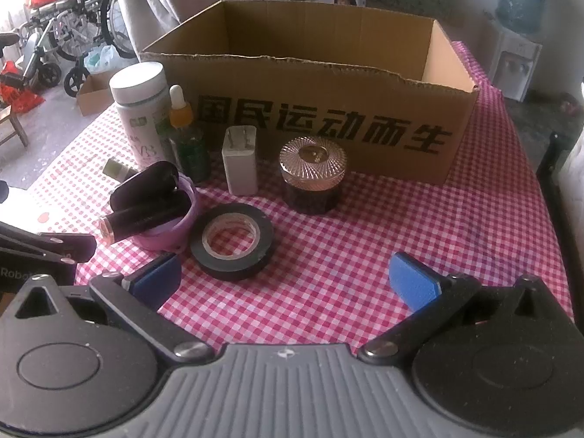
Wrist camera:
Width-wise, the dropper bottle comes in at 0.029 meters.
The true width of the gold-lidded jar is 0.049 meters.
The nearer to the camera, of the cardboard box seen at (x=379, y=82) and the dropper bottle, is the cardboard box.
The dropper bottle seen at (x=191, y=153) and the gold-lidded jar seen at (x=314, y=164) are 0.107 meters apart.
